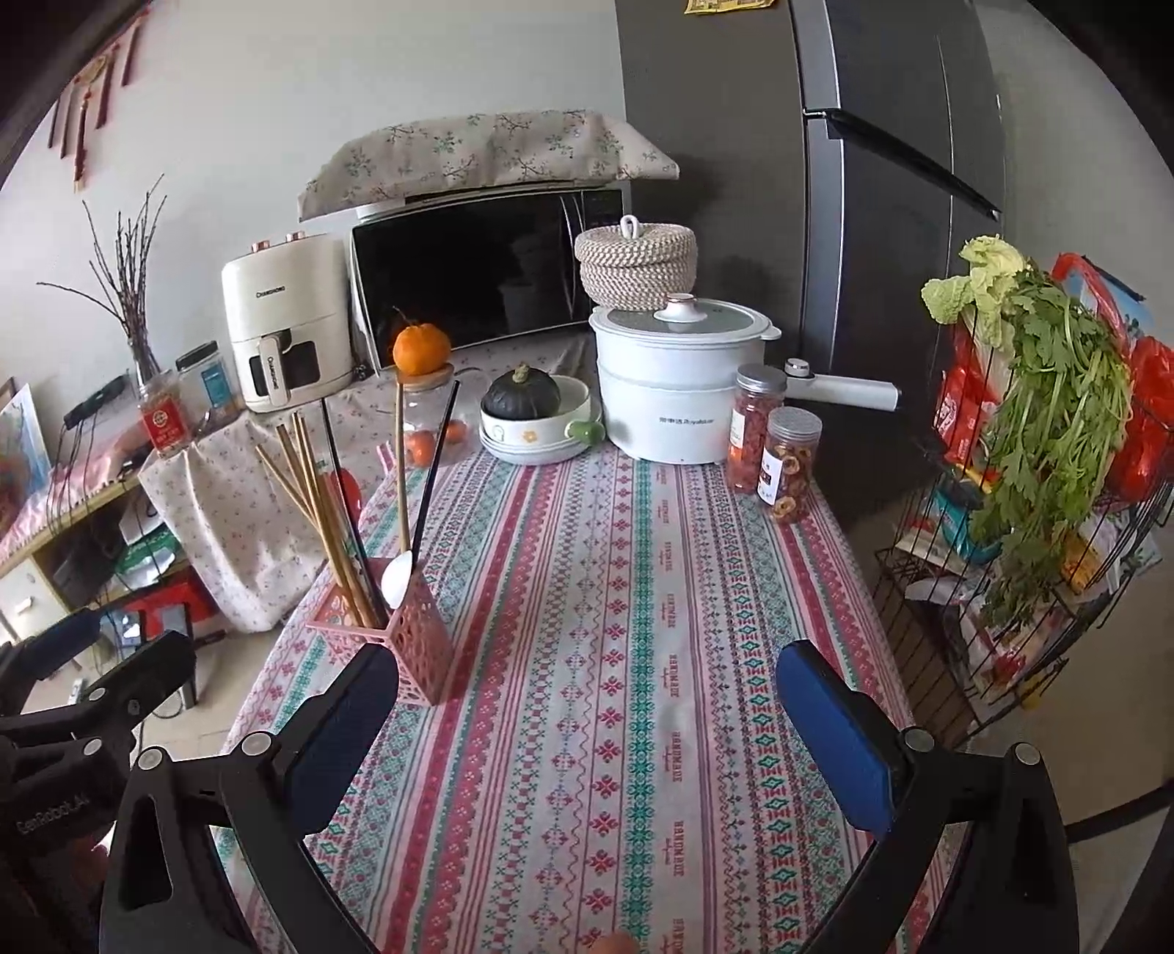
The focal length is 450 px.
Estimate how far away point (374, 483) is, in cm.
76.7
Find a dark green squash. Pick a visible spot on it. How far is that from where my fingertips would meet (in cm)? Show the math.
Where the fingertips would meet: pixel (593, 640), depth ≈ 12.9 cm
Dark green squash: pixel (523, 392), depth ≈ 55.4 cm
Forward = object depth - fingertip depth = 55.4 - 12.9 = 42.5 cm
Right of the fingertips ≈ -8.5 cm
Down from the fingertips ≈ -19.3 cm
Distance = √(forward² + right² + down²) = √(42.5² + (-8.5)² + (-19.3)²) = 47.4 cm
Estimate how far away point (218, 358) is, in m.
0.56
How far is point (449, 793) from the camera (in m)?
0.27
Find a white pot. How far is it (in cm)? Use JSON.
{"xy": [666, 365], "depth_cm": 47.2}
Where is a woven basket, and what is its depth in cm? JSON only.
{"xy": [629, 263], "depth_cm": 48.2}
